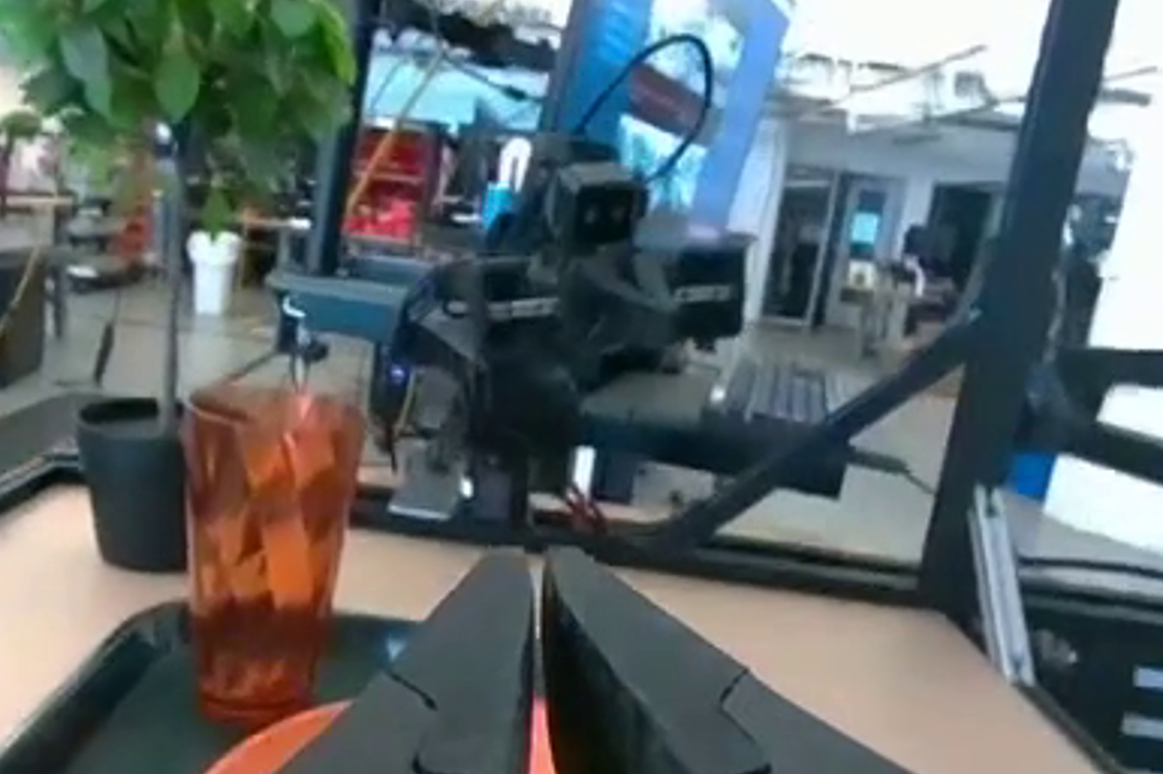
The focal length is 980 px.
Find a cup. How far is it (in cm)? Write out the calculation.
Pixel: (275, 441)
Endpoints: (191, 557), (338, 557)
Apparent size = 338 - 191 = 147 px
Physical size ≈ 7.4 cm
Depth = focal length * physical size / apparent size = 980 * 7.4 / 147 = 49.3 cm
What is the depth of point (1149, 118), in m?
3.992
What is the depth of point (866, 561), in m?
0.823
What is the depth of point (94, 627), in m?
0.588
